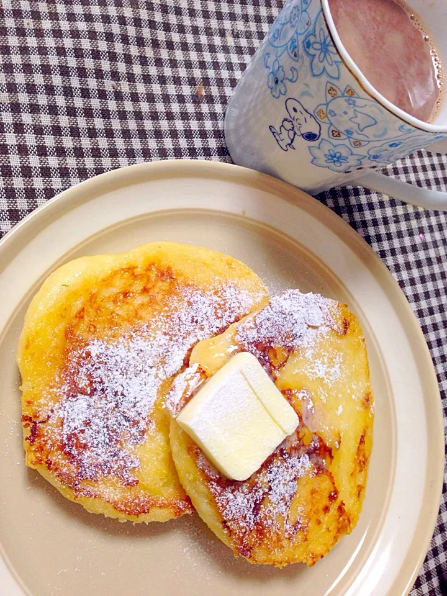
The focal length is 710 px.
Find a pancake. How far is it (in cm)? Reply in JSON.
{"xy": [121, 369], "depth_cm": 32.7}
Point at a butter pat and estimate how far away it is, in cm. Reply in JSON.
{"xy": [239, 418], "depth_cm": 31.2}
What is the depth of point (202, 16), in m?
0.409
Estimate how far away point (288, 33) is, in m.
0.298
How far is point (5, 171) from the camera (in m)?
0.361
